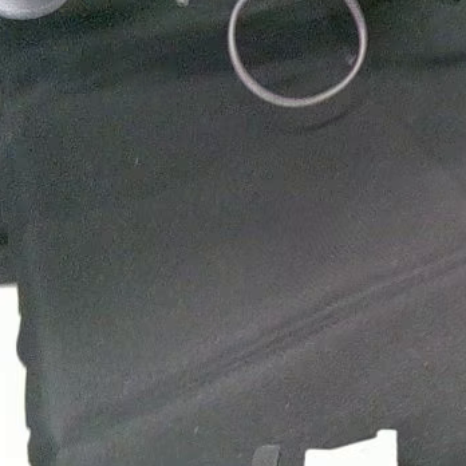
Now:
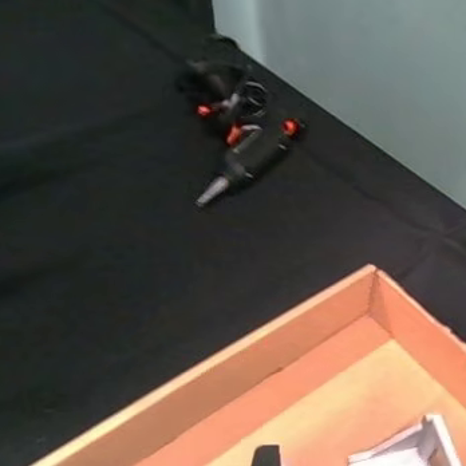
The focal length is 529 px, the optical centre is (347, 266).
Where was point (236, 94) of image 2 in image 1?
out of view
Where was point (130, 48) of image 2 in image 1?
out of view
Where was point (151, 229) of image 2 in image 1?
out of view
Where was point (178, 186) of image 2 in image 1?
out of view
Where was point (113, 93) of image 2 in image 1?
out of view
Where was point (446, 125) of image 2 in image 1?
out of view
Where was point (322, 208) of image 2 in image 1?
out of view
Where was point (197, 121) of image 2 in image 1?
out of view
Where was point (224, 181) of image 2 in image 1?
out of view
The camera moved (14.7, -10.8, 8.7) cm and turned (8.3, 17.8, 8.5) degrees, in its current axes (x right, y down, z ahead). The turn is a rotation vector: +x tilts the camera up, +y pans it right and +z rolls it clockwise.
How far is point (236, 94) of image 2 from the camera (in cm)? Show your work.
In image 1: out of view, so can't triangulate
Depth ≈ 39.1 cm
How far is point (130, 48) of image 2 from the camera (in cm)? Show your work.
In image 1: out of view, so can't triangulate
Depth ≈ 50.7 cm
